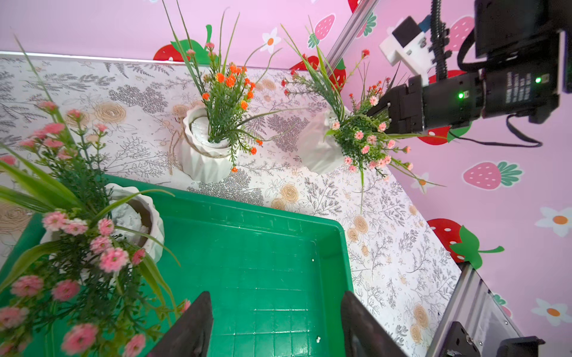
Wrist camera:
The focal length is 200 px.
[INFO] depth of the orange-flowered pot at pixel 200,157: 281 mm
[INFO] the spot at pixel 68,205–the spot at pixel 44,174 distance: 26 mm
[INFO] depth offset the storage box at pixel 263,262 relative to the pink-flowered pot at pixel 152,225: 94 mm
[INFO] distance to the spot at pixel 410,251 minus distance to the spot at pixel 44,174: 344 mm
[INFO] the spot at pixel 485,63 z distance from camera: 217 mm
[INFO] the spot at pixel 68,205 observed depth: 143 mm
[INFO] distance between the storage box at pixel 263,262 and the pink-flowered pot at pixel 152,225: 162 mm
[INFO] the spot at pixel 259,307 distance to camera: 278 mm
